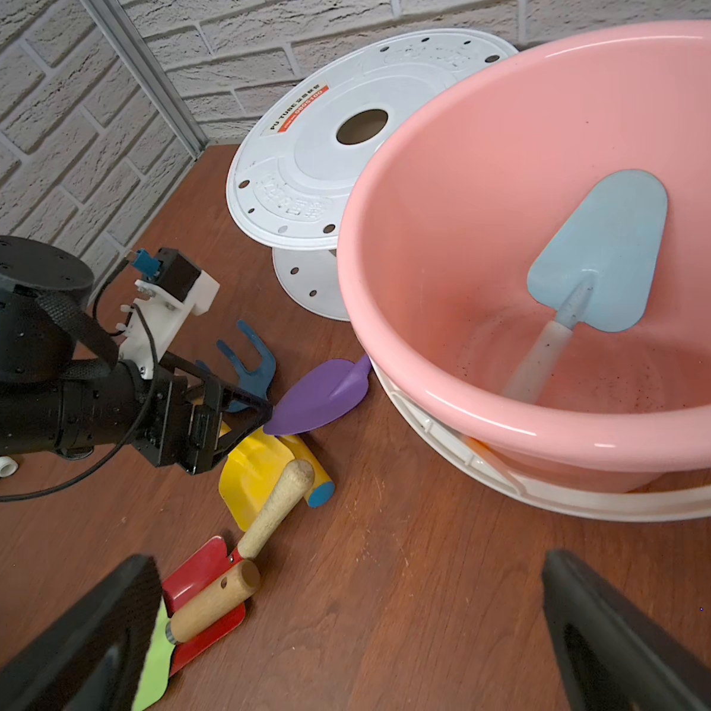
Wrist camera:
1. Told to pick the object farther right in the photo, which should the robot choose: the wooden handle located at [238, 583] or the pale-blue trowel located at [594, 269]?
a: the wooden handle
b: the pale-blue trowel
b
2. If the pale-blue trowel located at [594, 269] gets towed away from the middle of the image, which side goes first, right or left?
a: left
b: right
b
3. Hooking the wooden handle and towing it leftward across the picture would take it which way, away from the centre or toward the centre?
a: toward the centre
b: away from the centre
b
